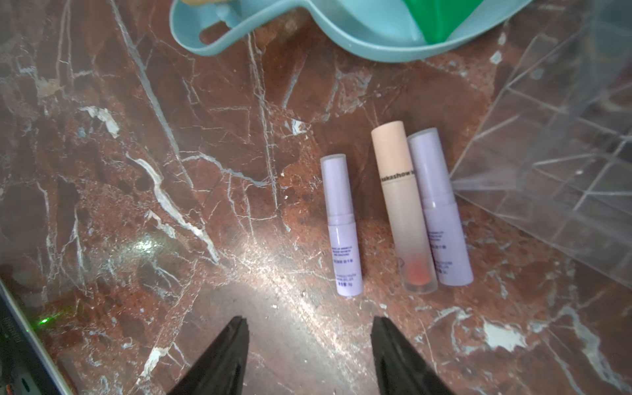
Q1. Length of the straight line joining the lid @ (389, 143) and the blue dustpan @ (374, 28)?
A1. ~7.1 centimetres

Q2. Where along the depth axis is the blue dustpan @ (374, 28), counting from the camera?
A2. ~13.8 centimetres

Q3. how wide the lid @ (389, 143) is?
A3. ~1.8 centimetres

